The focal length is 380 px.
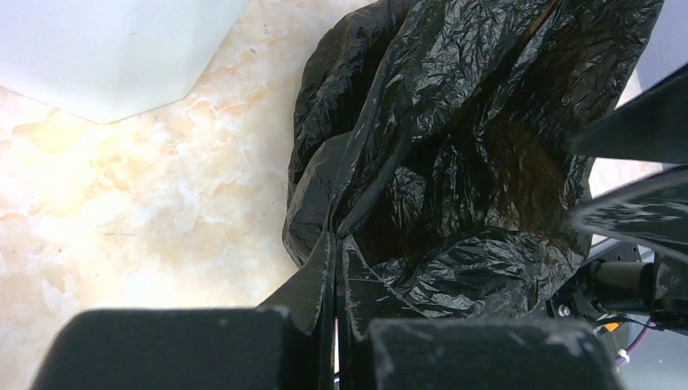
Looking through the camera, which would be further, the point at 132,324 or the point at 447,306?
the point at 447,306

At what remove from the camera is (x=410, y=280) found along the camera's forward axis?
7.88 inches

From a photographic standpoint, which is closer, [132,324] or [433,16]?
[132,324]

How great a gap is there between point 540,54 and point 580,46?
0.023 m

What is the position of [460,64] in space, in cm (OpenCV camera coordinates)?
(6.5, -7.3, 21.5)

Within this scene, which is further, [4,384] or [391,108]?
[4,384]

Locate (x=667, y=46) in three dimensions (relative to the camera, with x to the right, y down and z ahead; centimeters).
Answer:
(51.3, -23.5, 61.0)

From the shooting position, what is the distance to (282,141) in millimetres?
337

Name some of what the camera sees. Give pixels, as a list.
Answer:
- bin (106, 43)
- bag (452, 140)

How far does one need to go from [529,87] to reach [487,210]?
89 millimetres

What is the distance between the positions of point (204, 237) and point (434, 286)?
185 mm

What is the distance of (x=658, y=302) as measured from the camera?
40.2 cm

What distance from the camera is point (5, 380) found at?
236mm

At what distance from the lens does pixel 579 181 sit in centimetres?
25.0

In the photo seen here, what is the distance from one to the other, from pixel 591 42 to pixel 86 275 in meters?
0.369

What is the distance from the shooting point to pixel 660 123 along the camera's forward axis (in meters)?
0.202

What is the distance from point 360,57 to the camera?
26.0 cm

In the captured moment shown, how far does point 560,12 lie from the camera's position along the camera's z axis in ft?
0.788
